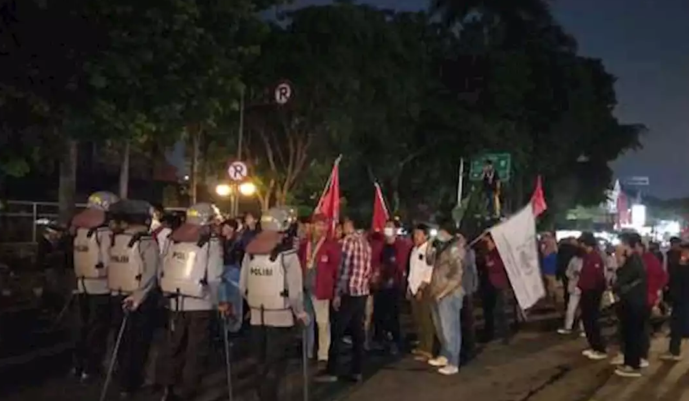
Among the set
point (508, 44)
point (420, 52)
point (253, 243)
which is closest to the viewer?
point (253, 243)

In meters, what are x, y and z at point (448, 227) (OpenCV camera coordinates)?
(1.30, 0.34, 13.10)

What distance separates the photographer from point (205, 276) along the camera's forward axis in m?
9.69

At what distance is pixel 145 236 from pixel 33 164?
8142 millimetres

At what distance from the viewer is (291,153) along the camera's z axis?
3070 centimetres

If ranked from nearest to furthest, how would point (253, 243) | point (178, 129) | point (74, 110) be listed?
point (253, 243) < point (74, 110) < point (178, 129)

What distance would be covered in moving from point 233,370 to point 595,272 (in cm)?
539

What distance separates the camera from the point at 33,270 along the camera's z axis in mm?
20401

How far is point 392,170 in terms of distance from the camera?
34.3 meters

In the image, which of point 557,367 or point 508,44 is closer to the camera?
point 557,367

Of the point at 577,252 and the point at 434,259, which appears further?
the point at 577,252

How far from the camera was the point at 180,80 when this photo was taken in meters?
16.1

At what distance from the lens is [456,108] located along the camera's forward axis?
3721 cm

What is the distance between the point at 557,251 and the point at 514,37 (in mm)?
26558

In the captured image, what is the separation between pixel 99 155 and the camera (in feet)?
121

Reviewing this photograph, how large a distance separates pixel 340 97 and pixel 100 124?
13348 mm

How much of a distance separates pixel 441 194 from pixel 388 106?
9.87m

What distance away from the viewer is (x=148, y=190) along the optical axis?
38.9 metres

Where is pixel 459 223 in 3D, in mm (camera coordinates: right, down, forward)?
(3362, 682, 30744)

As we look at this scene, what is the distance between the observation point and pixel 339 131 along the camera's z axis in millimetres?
28686

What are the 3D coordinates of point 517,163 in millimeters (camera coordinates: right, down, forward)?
(6422, -1368, 38975)

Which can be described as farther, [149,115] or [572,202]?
[572,202]

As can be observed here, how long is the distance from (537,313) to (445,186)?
53.9 ft
